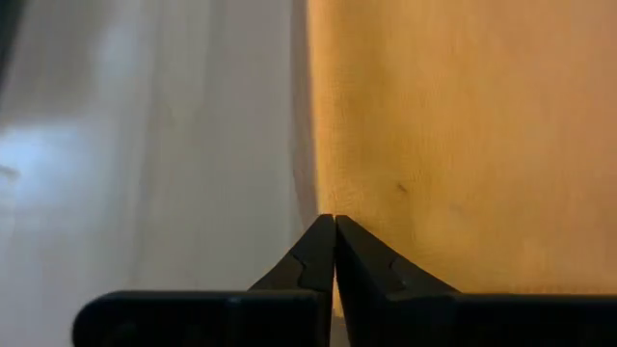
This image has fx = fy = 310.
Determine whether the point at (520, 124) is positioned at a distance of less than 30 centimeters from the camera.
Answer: Yes.
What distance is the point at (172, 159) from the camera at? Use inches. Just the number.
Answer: 5.7
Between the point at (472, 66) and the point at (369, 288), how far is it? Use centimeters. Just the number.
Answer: 10.9
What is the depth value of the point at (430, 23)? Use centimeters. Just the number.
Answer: 13.5
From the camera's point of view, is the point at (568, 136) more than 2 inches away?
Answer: Yes.
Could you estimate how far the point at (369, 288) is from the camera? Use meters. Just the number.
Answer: 0.065
